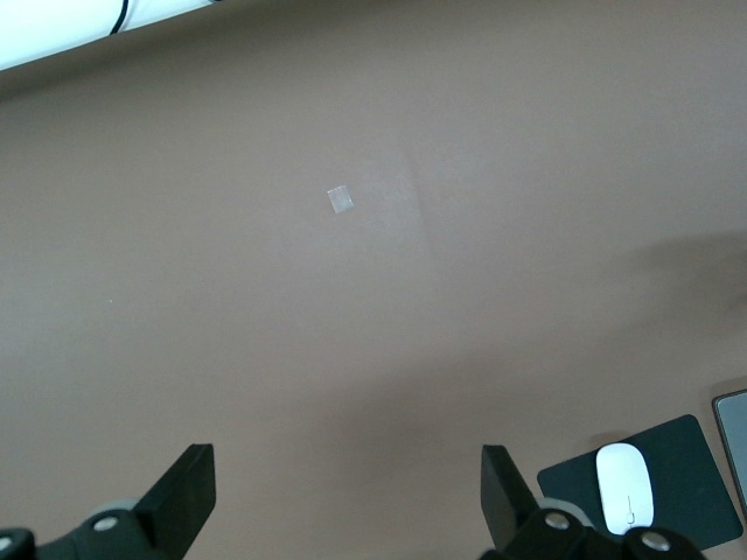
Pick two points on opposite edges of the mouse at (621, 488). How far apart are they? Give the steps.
True size ~ 5.8 cm
Opposite edges: (600, 491), (650, 484)
Size in pixels = sqrt((650 - 600)**2 + (491 - 484)**2) = 50 px
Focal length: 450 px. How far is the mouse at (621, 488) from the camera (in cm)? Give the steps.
Distance from the camera = focal length * true size / size in pixels = 450 * 5.8 / 50 = 52.2 cm
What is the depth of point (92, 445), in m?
0.59
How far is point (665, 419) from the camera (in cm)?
54.8
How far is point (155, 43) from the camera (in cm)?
57.0
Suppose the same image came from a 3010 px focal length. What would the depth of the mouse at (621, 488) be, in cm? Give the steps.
Distance from the camera = focal length * true size / size in pixels = 3010 * 5.8 / 50 = 349.2 cm
